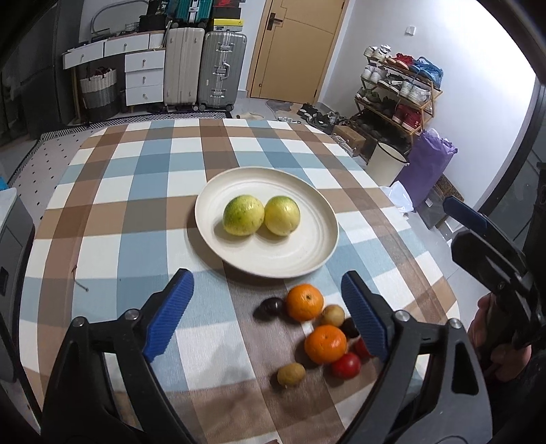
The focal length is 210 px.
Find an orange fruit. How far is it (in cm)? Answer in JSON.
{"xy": [325, 346], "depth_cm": 16.1}
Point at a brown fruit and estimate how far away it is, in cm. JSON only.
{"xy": [332, 315], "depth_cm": 19.2}
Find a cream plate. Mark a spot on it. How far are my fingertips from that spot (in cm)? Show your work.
Where the fingertips would meet: at (266, 268), depth ~ 13.1 cm
Cream plate: at (266, 255), depth ~ 25.4 cm
Forward = object depth - fingertip depth = 25.4 - 13.1 = 12.3 cm
Right of the fingertips ~ -0.1 cm
Down from the fingertips ~ 1.6 cm
Total distance = sqrt(forward**2 + right**2 + down**2) = sqrt(12.3**2 + (-0.1)**2 + 1.6**2) = 12.4 cm
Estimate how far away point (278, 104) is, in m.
2.11
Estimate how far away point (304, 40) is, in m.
1.68
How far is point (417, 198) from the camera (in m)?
1.18
